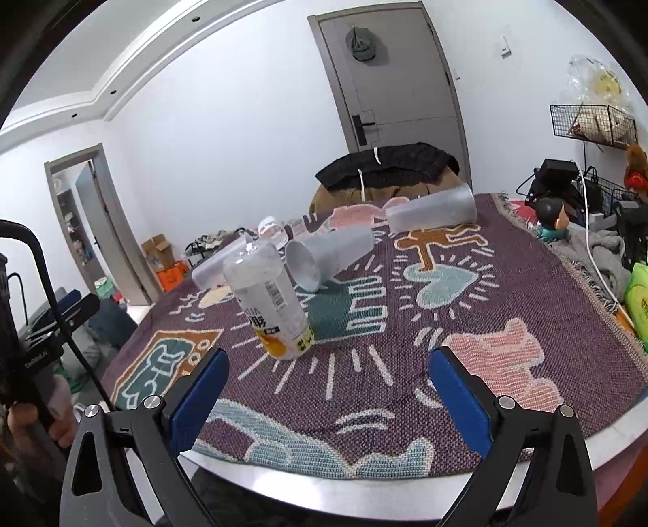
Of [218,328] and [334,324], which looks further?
[218,328]

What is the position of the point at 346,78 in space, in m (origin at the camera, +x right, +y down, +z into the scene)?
(0.132, -1.408, 1.338)

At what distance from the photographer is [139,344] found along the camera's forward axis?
370 mm

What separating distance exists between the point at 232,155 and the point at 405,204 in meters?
1.81

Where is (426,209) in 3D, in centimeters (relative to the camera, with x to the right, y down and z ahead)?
(20.0, -13.9, 46.3)

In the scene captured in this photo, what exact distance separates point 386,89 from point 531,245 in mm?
1635

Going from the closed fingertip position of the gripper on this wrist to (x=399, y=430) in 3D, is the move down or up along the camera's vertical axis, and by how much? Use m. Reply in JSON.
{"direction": "down", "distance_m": 0.088}

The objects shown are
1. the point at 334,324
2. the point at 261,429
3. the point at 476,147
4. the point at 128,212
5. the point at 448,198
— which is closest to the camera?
the point at 261,429

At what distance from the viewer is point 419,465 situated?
0.14 meters

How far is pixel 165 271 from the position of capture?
235.7cm

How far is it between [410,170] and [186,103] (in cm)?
208.3

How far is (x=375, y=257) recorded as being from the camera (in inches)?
17.16

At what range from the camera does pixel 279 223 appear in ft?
1.99

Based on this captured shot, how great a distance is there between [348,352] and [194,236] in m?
2.45

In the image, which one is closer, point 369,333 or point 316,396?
point 316,396

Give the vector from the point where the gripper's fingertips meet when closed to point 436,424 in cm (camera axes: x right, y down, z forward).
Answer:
(8.8, 8.3, 3.6)

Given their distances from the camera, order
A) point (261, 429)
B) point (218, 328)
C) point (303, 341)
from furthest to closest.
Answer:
point (218, 328), point (303, 341), point (261, 429)

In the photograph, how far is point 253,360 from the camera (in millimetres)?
289

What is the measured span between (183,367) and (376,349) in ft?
0.89

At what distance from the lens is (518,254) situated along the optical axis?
0.32 metres

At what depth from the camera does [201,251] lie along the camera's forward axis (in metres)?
2.00

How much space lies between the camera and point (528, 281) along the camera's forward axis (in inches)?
10.18

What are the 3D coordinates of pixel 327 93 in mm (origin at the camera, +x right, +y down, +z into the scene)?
(-2, -1326, 1427)

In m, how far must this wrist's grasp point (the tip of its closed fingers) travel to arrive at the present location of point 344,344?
0.15

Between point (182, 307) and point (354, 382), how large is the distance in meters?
0.42

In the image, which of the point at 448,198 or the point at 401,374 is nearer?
the point at 401,374

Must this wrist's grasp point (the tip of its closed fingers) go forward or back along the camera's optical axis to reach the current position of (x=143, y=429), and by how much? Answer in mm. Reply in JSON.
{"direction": "back", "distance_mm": 82}
